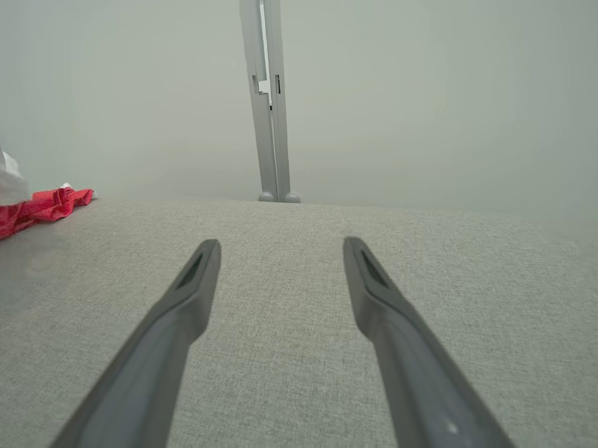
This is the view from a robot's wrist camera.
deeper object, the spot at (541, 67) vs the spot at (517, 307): spot at (541, 67)
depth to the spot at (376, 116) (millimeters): 614
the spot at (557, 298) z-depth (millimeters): 253
